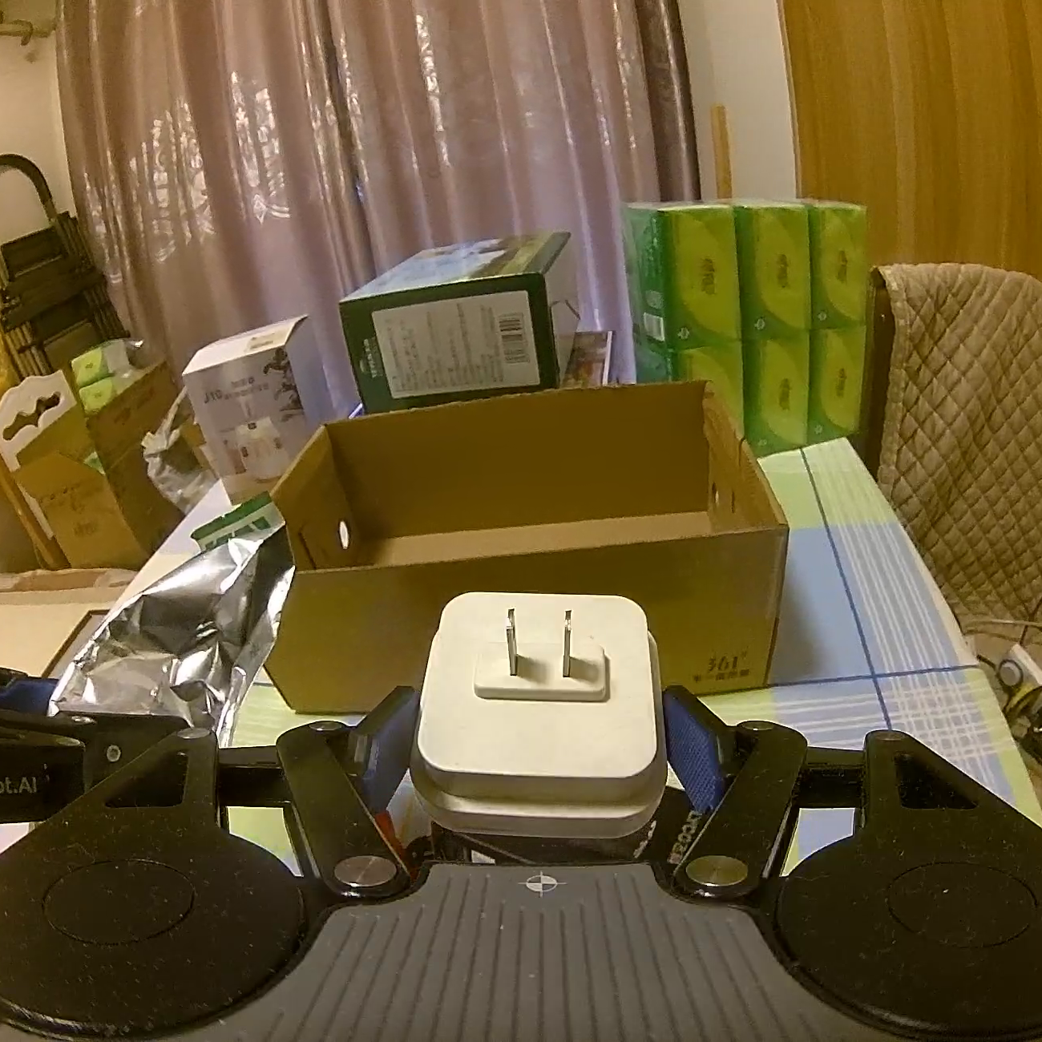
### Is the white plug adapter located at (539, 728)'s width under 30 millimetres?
nope

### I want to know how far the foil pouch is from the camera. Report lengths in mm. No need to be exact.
171 millimetres

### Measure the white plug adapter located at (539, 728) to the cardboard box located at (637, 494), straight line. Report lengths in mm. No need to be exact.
426 millimetres

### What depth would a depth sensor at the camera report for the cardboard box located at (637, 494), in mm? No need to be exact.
524 millimetres

